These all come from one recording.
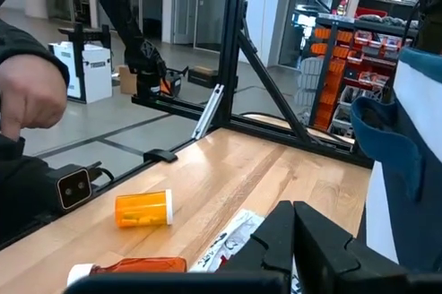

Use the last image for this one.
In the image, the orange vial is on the left.
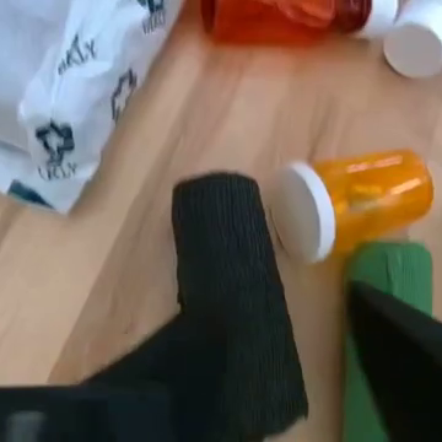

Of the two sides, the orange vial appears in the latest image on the right.
